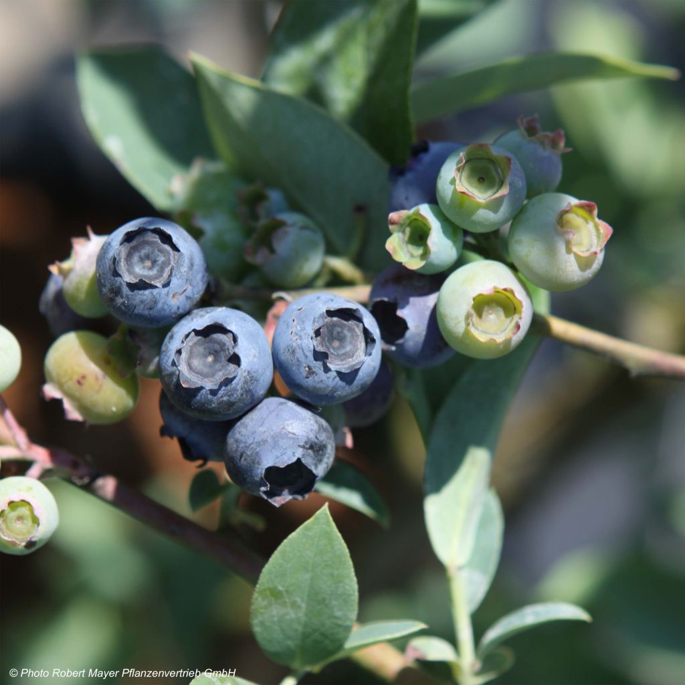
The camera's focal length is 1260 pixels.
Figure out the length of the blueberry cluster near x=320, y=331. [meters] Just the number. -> 0.083
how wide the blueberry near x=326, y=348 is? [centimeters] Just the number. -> 1.5
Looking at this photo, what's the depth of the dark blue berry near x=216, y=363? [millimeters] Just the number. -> 173
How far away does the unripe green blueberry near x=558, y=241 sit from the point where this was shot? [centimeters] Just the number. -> 17.6
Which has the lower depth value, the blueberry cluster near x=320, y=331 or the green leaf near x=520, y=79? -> blueberry cluster
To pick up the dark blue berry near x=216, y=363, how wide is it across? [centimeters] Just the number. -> 1.6
